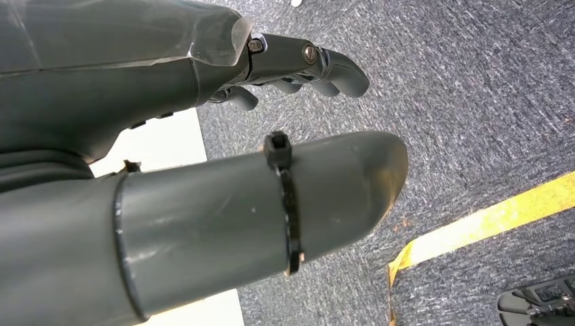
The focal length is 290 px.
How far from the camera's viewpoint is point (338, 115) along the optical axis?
2.429 ft

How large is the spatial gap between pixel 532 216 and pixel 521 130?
0.440 feet

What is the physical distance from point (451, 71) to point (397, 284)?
1.424 ft

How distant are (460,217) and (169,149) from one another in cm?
101.2

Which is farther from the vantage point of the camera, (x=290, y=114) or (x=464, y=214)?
(x=290, y=114)

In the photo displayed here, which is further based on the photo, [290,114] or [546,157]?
[290,114]

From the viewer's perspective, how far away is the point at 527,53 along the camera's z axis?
0.458 m

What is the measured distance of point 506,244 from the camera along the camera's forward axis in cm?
46.6

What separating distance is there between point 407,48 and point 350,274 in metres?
0.520

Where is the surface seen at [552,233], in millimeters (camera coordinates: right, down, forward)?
(388, 99, 426)

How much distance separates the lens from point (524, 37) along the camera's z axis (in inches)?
18.19

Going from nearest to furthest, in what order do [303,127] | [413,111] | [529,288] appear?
[529,288] → [413,111] → [303,127]

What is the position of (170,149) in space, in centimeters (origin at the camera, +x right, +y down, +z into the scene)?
(-46.8, -6.6, 114.9)

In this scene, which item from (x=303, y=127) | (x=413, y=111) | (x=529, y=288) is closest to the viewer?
(x=529, y=288)

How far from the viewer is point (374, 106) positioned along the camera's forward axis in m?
0.663

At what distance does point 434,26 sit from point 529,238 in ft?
1.357

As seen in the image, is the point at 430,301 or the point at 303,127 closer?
the point at 430,301

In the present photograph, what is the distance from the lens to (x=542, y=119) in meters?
0.440

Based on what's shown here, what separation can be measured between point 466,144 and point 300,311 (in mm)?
602

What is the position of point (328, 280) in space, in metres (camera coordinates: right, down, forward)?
(0.100, 0.292, 0.744)

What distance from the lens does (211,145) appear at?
1248mm

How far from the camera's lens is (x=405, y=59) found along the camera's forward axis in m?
0.611

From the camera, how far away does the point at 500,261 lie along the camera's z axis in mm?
473
